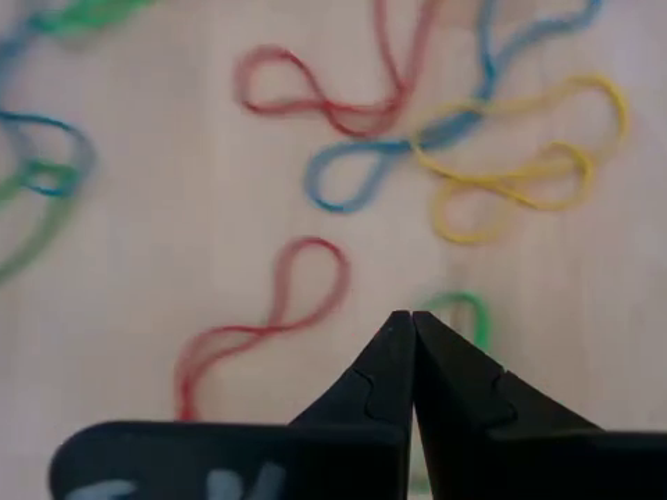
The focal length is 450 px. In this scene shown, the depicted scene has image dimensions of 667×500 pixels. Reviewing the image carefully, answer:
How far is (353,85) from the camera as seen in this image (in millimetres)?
192

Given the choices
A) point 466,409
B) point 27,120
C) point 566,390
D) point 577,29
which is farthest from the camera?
point 27,120

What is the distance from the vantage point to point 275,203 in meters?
0.190

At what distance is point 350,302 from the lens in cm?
17.6

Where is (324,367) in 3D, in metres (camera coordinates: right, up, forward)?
(-0.003, -0.045, 0.174)

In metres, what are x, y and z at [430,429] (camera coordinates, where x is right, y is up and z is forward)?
(0.018, -0.034, 0.083)

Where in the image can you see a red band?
[264, 332]

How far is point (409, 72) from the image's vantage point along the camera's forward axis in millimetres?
188

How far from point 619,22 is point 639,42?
1.1cm

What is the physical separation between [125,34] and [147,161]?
0.225 ft

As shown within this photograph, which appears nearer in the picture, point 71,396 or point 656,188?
point 656,188

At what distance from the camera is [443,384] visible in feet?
0.239

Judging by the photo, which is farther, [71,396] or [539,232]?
[71,396]

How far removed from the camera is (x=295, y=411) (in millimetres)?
173

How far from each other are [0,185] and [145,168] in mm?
77

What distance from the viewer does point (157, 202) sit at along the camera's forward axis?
0.202m

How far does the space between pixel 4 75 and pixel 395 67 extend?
0.646ft

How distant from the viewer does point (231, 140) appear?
0.200 meters

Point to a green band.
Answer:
(464, 311)
